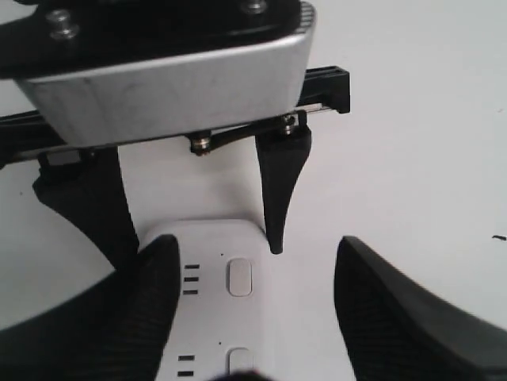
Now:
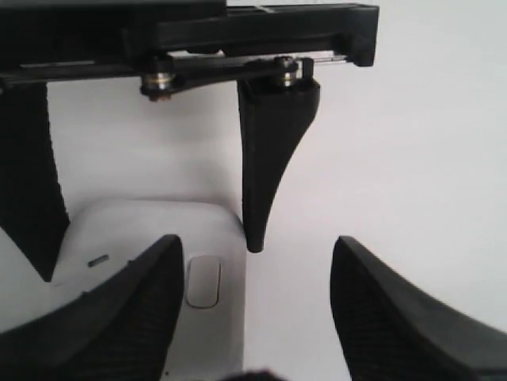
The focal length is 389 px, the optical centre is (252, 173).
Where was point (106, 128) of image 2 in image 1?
[155, 165]
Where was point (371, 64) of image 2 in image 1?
[348, 111]
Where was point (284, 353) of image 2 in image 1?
[305, 330]
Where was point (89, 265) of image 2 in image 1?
hidden
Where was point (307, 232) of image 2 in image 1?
[318, 236]
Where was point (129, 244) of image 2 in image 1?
[184, 253]
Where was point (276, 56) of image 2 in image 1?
[279, 115]
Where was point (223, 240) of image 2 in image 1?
[251, 246]
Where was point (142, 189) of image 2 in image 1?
[187, 210]
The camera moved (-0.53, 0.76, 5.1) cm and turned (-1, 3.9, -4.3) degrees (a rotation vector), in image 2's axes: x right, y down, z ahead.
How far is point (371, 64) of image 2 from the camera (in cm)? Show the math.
In image 1: (348, 111)
Lens distortion: small
Corrected for the turn = (348, 111) rotated by (1, -3.9, 4.3) degrees = (325, 111)
Parallax in y = 111 - 64 = 47 px
Pixels from centre = 111 - 173 = -62 px
Depth = (focal length * move down - pixels from centre * move ahead) / parallax = (389 * 0.76 - (-62) * 5.1) / 47 = (295.64 - (-316.2)) / 47 = 611.84 / 47 = 13.0 cm
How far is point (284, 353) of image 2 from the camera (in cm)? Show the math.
In image 1: (305, 330)
Lens distortion: small
Corrected for the turn = (305, 330) rotated by (1, -3.9, 4.3) degrees = (267, 324)
Parallax in y = 324 - 353 = -29 px
Pixels from centre = 324 - 173 = 151 px
Depth = (focal length * move down - pixels from centre * move ahead) / parallax = (389 * 0.76 - 151 * 5.1) / (-29) = (295.64 - 770.1) / (-29) = -474.46 / (-29) = 16.4 cm
